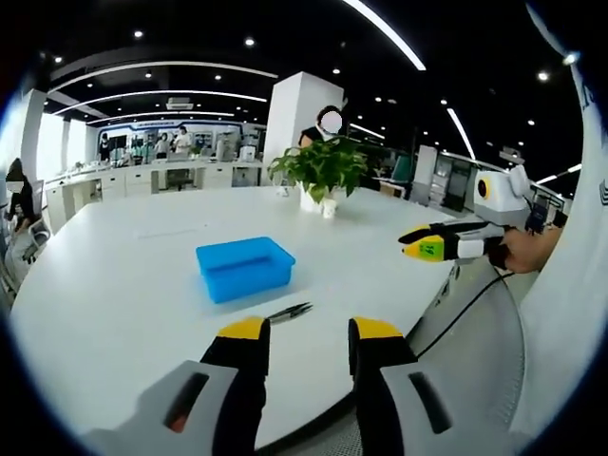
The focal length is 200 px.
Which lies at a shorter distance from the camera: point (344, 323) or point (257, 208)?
Point (344, 323)
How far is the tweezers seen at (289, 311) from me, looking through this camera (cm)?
~30.7 cm
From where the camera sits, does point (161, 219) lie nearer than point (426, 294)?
Nope
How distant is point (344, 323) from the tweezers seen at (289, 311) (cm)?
~9.2 cm
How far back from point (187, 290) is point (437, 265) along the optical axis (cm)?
~21.2 cm
